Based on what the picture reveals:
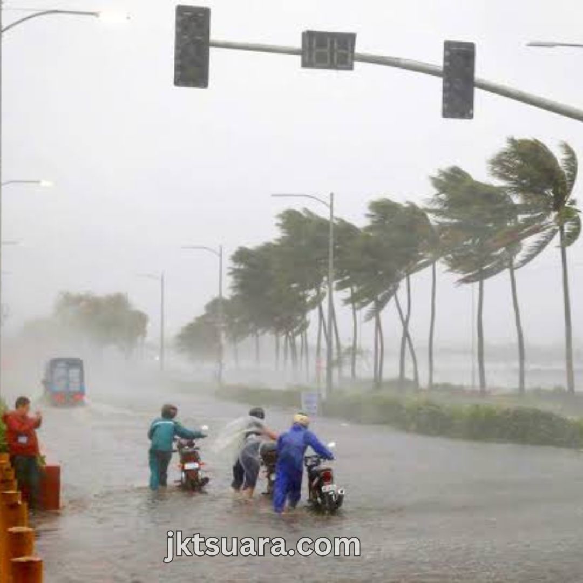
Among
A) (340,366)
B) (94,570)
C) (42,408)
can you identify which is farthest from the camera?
(340,366)

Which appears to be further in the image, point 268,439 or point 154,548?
point 268,439

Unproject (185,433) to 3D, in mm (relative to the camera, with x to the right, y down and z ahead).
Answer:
(-1706, 2288, 18781)

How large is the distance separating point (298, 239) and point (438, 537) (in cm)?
5955

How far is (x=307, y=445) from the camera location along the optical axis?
16.5 meters

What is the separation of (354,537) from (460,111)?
220 inches

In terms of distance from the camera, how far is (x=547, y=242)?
42688mm

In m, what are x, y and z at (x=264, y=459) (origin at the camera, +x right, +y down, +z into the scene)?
(-0.41, 2.59, 18.02)

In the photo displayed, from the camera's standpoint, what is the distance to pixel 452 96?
49.4ft

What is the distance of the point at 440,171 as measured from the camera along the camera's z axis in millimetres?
52531

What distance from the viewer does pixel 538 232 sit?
42438 millimetres

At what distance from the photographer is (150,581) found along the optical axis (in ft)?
36.9

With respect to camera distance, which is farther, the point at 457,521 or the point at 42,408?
the point at 42,408

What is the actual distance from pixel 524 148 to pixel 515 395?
19016 mm

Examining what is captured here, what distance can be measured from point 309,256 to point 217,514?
55.4m

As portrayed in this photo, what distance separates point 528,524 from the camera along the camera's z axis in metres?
15.2

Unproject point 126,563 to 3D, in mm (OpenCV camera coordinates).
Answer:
(-1736, 2860, 12289)

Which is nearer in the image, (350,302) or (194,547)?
(194,547)

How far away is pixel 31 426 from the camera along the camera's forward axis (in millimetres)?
16828

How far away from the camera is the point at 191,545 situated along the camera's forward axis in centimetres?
1375

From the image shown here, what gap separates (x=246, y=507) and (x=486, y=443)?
15.5 meters

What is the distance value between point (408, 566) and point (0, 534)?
4384 millimetres

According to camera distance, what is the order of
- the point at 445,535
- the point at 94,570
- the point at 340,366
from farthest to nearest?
the point at 340,366 → the point at 445,535 → the point at 94,570
